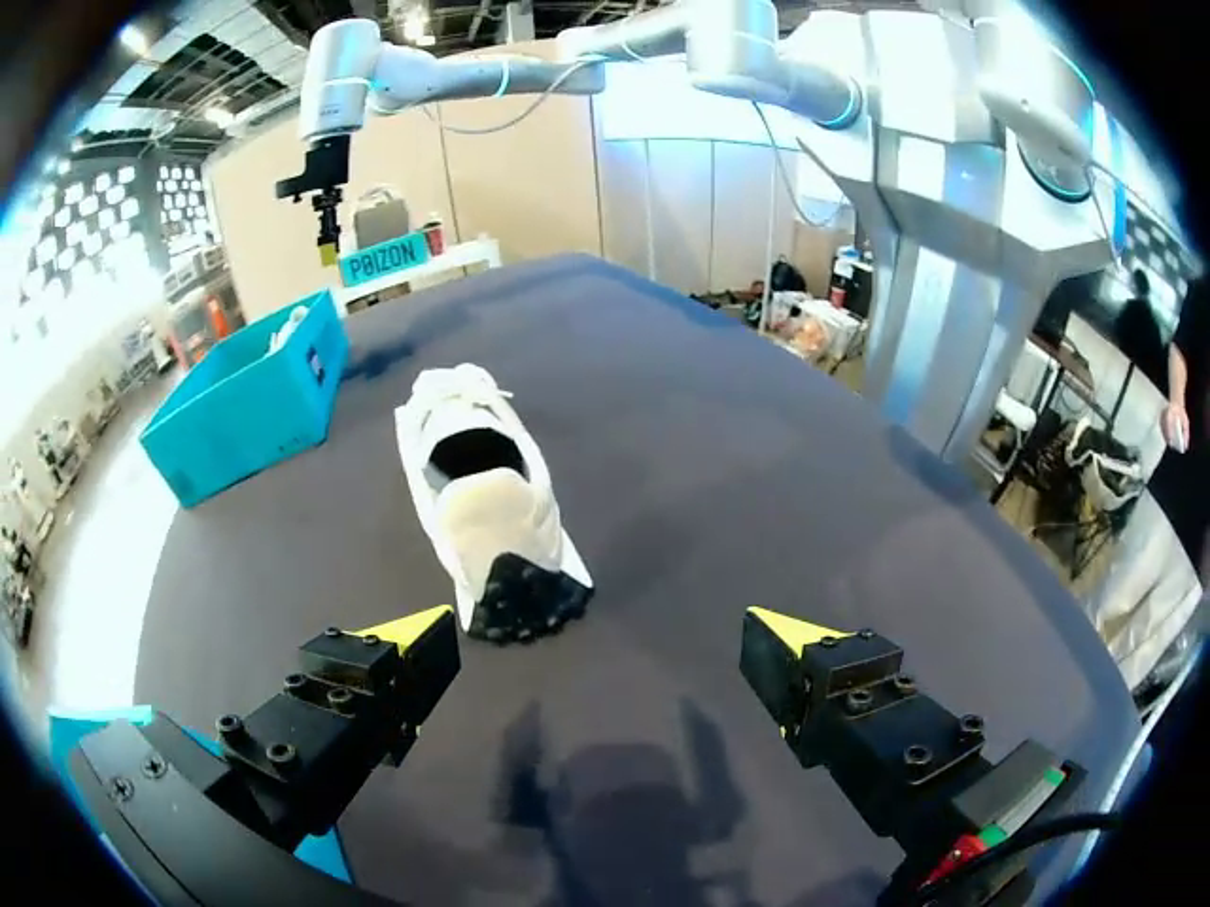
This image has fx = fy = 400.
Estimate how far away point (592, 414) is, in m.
0.427
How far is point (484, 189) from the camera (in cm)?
175.5
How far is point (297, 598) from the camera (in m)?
0.261
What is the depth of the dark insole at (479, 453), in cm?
26.7
